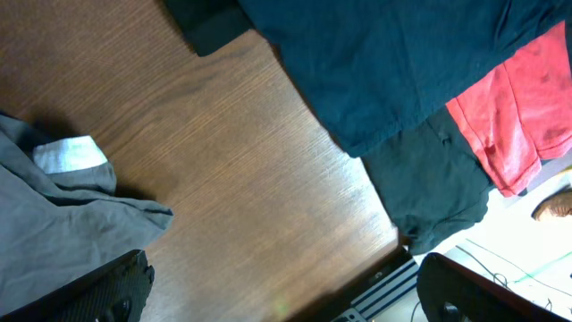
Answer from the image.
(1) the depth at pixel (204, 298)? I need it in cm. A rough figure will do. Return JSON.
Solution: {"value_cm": 34}
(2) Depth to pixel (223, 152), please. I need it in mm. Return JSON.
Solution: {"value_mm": 282}
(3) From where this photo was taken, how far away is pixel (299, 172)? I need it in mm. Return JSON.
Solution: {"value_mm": 310}
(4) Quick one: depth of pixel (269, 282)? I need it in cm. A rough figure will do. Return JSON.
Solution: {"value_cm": 36}
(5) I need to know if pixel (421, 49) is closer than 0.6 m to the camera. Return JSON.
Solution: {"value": true}
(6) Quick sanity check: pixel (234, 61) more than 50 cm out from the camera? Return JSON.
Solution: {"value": false}
